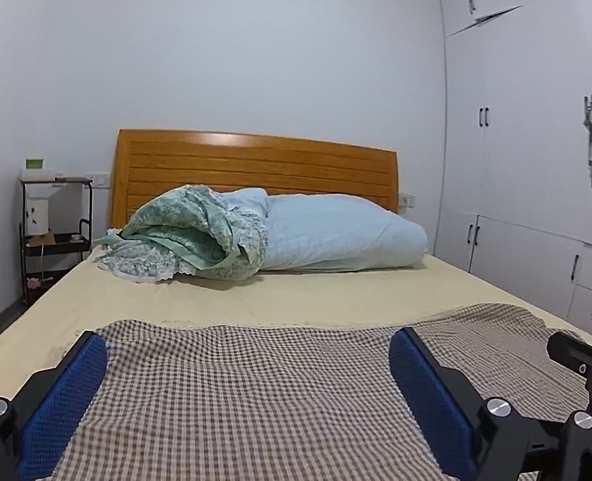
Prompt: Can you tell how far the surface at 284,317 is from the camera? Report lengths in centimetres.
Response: 98.6

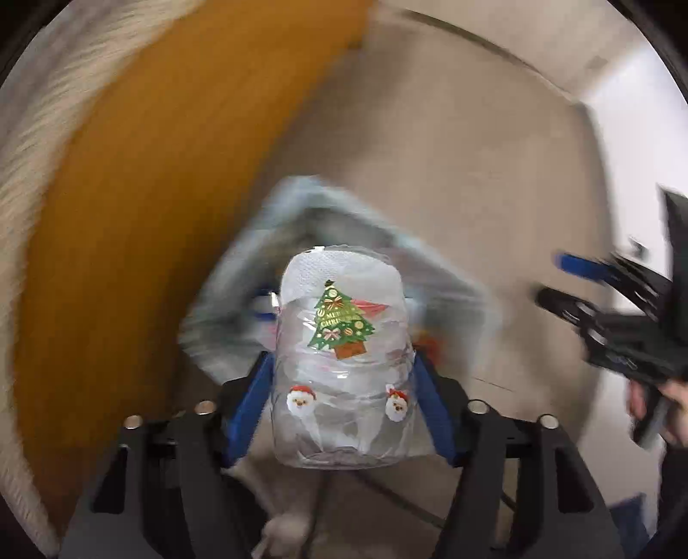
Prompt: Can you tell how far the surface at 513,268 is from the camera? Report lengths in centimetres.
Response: 45.3

